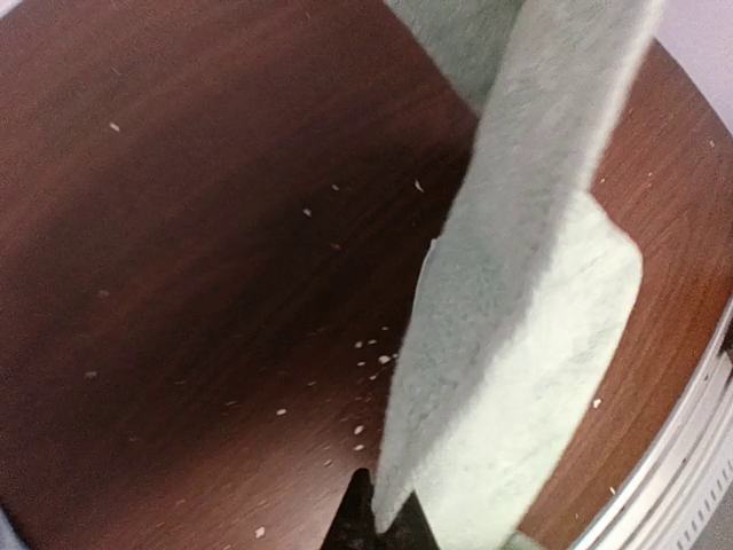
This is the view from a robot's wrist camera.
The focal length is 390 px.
Operator: What's the range from the camera to point (187, 403)? In cm, please.
Robot: I'd estimate 18.4 cm.
Operator: how far away is point (221, 276) from the camera in this shot
In cm, please.
Robot: Estimated at 19.8 cm.
Operator: What's the distance from my viewpoint to point (581, 511)? In cm, please.
Robot: Its depth is about 20.2 cm.
Operator: Find the depth of point (371, 248). In cm, please.
Robot: Somewhere near 21.2 cm.
Operator: what is distance of point (651, 195) to the camera
In cm, please.
Robot: Roughly 25.2 cm from the viewpoint.
